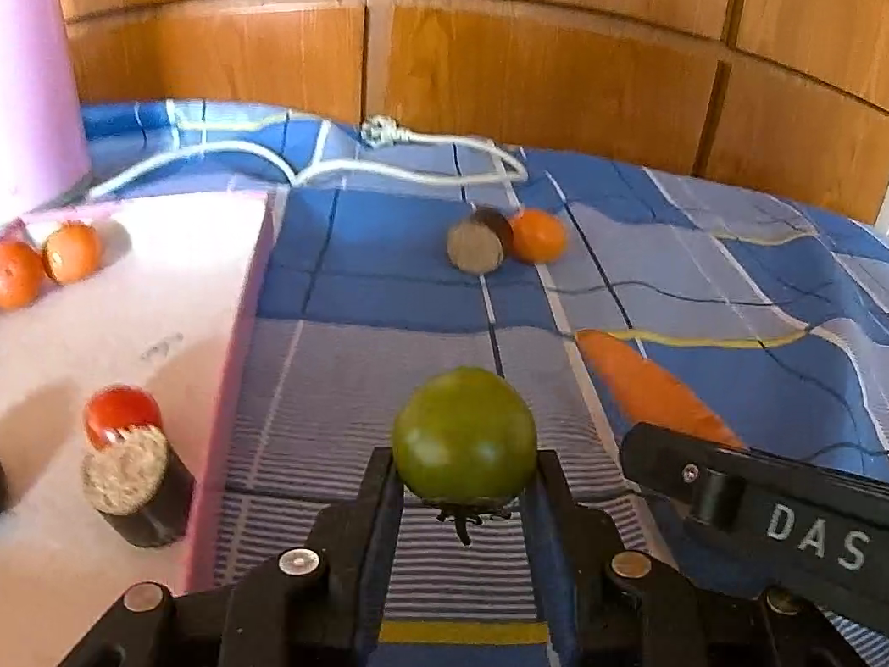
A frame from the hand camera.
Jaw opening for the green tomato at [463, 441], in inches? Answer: 1.2 in
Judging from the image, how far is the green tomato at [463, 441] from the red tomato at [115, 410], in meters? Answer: 0.124 m
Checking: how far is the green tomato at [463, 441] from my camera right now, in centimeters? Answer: 10.2 cm
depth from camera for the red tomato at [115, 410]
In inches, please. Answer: 5.7 in
